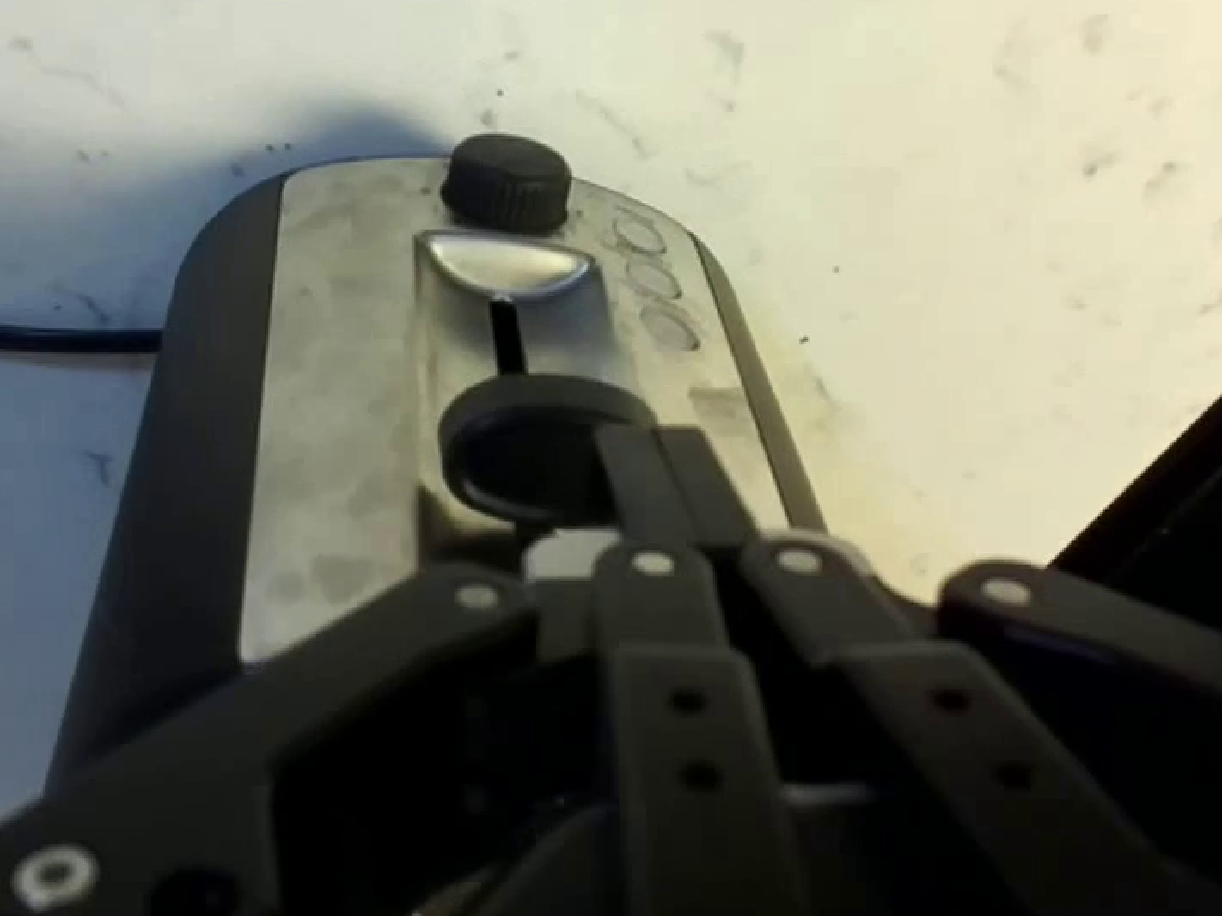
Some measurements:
**How far should the jaws open to grab the black knob at x=506, y=191? Report lengths in centimeters.**
2.6 centimetres

